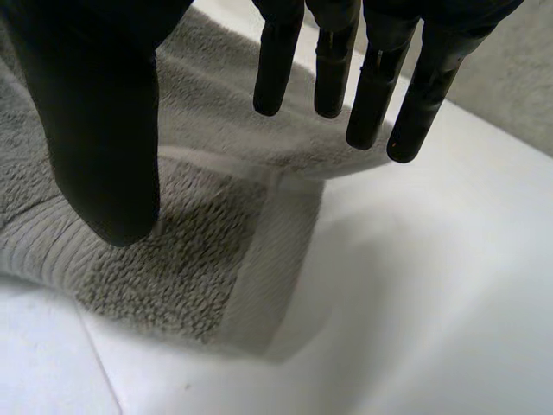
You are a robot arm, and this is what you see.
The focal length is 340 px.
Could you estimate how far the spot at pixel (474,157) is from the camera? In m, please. 0.374 meters
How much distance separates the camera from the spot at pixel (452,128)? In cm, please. 42.4 centimeters
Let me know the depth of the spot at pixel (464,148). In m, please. 0.387 meters
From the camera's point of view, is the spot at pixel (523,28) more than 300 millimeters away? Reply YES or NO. YES
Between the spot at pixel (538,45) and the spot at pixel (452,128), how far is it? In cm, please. 15.2 centimeters
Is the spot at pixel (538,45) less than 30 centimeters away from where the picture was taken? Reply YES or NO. NO
